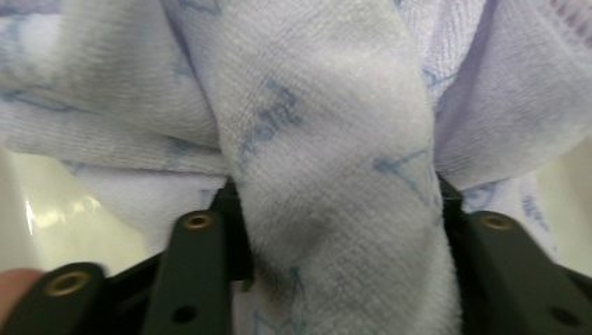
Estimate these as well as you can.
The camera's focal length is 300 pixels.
What's the depth to the towel seen at <328, 126> (m)? Number only.
Answer:
0.051
Please determine how far apart point <92, 260> and the towel seen at <328, 126> are. (Unit: m) Number only.
Answer:
0.105
Please compute the straight-line distance between point <148, 151> and point <3, 215>. (Unit: m) Number only.
Answer:
0.065
Let me know the depth of point <148, 151>. (Unit: m) Number only.
Answer:
0.086
Let me know the depth of point <168, 189>. (Unit: m) Number only.
Answer:
0.091
